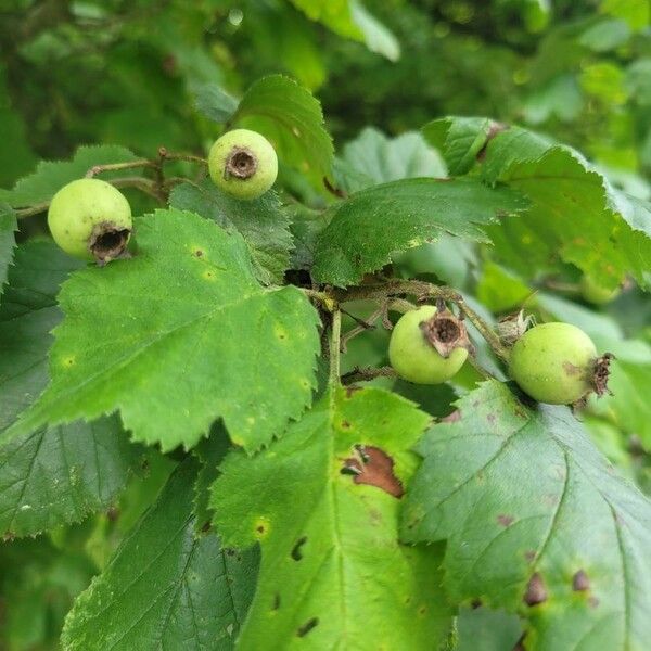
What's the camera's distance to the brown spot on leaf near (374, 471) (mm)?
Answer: 186
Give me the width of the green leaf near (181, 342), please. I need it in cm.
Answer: 4.4
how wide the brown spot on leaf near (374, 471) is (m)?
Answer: 0.006
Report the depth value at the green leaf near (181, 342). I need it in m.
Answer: 0.188
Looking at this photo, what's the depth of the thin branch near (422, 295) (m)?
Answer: 0.206
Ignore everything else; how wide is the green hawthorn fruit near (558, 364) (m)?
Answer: 0.014
